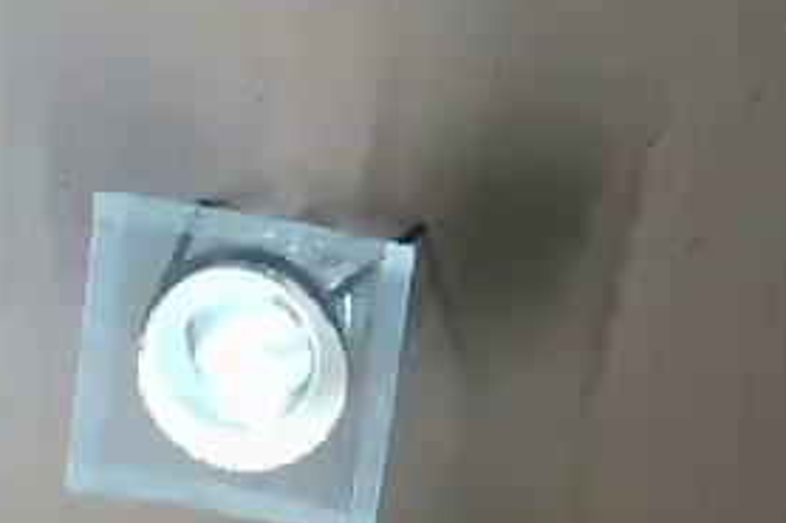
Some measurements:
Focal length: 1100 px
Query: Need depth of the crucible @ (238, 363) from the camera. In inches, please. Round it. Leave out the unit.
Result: 17
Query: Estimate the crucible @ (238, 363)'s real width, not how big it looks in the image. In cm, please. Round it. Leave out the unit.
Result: 9
